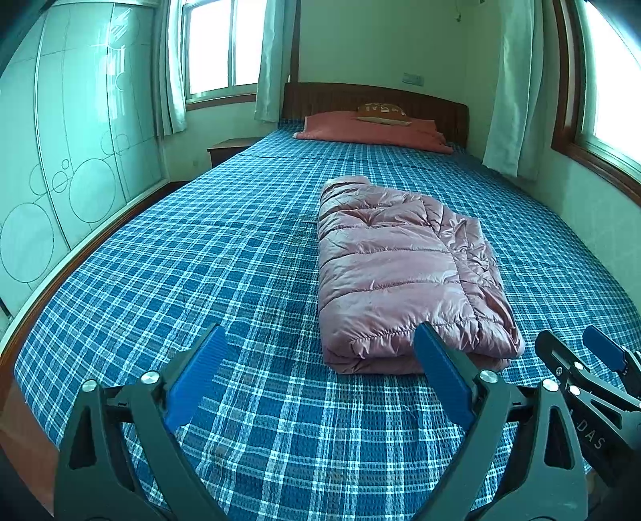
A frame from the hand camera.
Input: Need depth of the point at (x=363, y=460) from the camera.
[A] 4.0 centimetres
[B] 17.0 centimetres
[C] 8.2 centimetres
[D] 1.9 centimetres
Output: B
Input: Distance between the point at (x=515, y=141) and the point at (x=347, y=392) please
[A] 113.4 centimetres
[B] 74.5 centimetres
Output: A
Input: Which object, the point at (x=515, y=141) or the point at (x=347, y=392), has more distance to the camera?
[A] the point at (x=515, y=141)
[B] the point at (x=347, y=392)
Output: A
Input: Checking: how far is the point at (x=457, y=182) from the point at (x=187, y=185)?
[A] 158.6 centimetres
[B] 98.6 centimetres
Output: B
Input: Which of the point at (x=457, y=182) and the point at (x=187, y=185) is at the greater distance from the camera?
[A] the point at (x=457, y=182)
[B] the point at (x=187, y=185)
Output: A
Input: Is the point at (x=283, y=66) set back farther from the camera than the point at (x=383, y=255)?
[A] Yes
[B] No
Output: A
